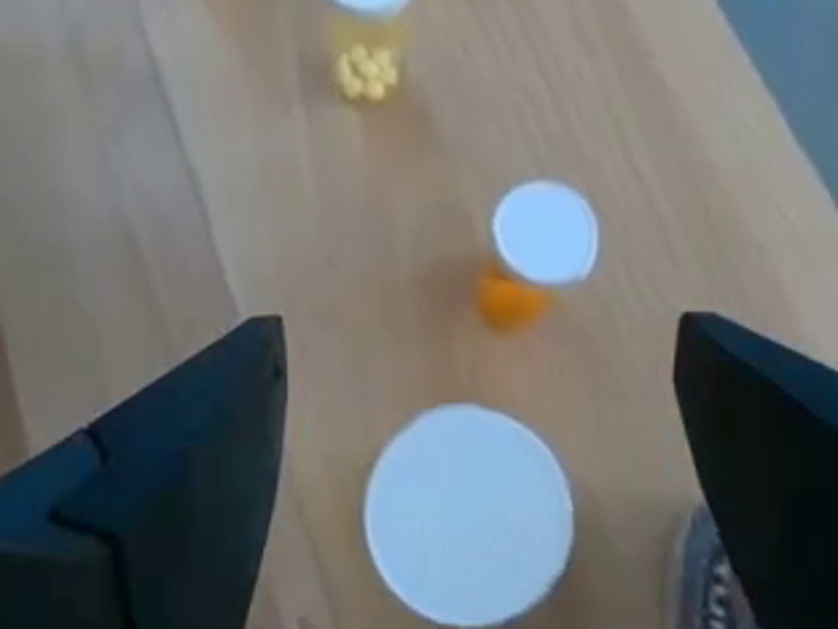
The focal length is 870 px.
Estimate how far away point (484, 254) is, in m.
0.275
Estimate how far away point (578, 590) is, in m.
0.241
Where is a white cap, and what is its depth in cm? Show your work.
Position in the image: (468, 504)
Endpoints: (468, 404), (468, 627)
Size in pixels = 627 − 404 = 223 px
Actual size ≈ 4.5 cm
Depth = focal length × actual size / size in pixels = 870 × 4.5 / 223 = 17.6 cm
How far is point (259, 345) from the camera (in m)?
0.096
